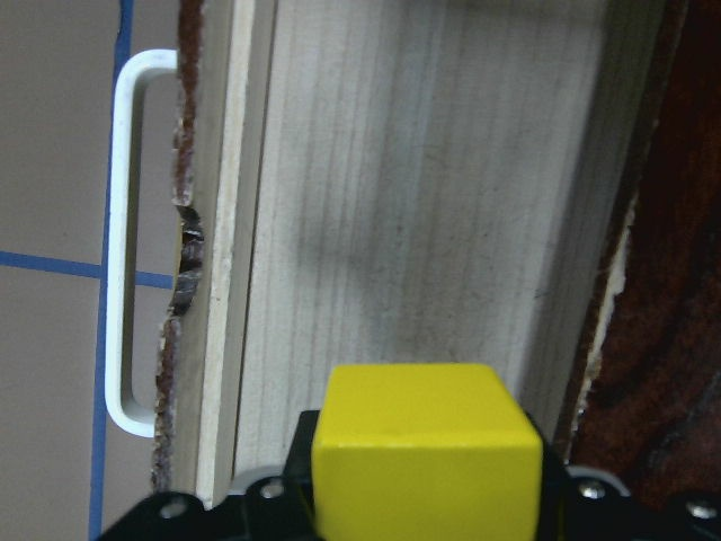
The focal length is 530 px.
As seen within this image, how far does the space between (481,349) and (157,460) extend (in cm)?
16.0

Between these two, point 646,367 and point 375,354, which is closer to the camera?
point 646,367

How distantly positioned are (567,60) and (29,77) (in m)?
0.341

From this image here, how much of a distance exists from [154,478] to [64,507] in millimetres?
281

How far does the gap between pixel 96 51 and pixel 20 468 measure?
1.068ft

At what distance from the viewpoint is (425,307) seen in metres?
0.268

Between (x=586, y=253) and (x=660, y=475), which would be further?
(x=586, y=253)

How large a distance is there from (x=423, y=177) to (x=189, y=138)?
0.370ft

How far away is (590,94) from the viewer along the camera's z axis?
246 millimetres

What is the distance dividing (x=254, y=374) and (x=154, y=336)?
0.157 m

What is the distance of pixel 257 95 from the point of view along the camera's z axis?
0.230m

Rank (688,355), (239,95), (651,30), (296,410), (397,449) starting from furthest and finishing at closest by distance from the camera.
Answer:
1. (296,410)
2. (651,30)
3. (239,95)
4. (688,355)
5. (397,449)

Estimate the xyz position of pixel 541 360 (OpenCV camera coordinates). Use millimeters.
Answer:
(89, 47, 274)

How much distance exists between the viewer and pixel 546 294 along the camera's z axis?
0.267 meters

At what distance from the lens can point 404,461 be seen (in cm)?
12.0

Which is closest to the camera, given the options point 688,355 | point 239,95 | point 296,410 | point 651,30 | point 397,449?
point 397,449

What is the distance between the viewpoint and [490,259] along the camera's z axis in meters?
0.263

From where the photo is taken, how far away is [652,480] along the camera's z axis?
0.195m

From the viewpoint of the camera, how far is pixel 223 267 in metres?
0.225

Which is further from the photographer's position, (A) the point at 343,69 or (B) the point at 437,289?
(B) the point at 437,289

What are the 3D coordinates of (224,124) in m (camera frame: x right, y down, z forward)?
(-0.058, -0.058, 0.211)

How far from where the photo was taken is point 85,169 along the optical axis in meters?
0.369

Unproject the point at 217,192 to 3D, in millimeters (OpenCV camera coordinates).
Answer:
(-63, -32, 217)
